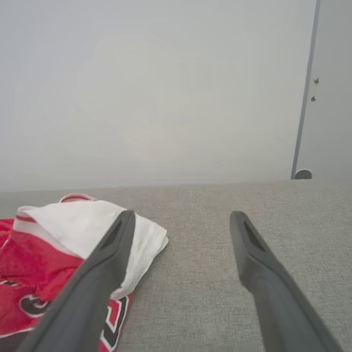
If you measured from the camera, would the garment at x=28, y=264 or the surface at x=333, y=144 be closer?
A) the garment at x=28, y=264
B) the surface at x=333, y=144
A

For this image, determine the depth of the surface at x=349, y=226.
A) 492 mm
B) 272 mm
B

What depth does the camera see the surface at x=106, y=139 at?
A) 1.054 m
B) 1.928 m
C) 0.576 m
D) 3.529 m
C

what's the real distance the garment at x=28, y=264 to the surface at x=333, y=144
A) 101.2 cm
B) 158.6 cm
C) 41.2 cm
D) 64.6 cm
D

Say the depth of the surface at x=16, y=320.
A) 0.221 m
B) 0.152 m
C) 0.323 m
B

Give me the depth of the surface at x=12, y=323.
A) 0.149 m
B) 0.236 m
A

